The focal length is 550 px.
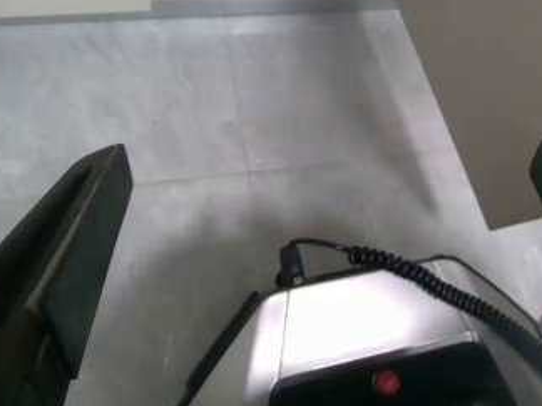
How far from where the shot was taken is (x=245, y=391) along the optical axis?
53.7cm

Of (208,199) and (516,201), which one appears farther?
(208,199)

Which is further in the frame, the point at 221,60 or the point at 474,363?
the point at 221,60

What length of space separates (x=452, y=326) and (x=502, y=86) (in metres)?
0.289

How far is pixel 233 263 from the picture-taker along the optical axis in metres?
0.792

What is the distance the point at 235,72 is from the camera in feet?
2.811

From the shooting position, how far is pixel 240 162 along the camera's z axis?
82.7cm

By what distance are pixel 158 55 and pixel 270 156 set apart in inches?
9.03

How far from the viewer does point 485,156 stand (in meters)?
0.692

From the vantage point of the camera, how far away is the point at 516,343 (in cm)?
61.2

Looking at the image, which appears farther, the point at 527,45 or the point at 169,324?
the point at 169,324

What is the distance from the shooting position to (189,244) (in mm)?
784

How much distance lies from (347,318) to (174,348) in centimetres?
28.4

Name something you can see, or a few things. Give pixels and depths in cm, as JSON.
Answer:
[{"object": "floor tiles", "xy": [12, 94], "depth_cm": 77.6}]

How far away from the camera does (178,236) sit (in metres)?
0.783

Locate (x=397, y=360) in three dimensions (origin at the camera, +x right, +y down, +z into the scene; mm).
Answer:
(134, 167, 580)

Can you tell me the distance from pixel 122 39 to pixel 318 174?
1.185 feet

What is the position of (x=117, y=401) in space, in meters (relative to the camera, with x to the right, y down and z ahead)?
(-0.198, 0.257, 0.721)
